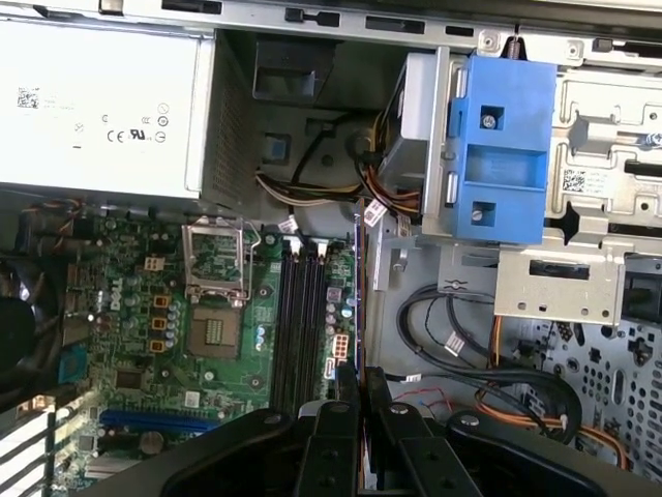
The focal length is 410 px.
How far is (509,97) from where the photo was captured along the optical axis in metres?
0.18

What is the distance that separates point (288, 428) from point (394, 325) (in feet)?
0.84

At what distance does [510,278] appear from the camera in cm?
19.1

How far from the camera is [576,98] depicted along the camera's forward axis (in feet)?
0.62

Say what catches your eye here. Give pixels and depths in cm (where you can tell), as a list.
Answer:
- ram (359, 300)
- blue bracket (507, 156): 18.6 cm

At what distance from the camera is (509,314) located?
191 millimetres

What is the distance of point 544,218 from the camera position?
193 millimetres

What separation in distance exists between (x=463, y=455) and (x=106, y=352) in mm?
323

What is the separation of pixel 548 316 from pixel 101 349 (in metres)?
0.33

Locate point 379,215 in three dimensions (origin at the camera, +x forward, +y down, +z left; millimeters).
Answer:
(311, -28, -36)

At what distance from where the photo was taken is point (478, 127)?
18.1cm

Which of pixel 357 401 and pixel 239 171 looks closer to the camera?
pixel 357 401

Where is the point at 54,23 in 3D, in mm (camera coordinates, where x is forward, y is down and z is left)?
(192, -109, 131)

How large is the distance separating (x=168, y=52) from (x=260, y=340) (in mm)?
218

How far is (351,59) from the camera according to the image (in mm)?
216

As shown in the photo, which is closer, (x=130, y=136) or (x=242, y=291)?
(x=130, y=136)

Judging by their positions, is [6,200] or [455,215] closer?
[455,215]

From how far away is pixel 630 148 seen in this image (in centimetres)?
19.1
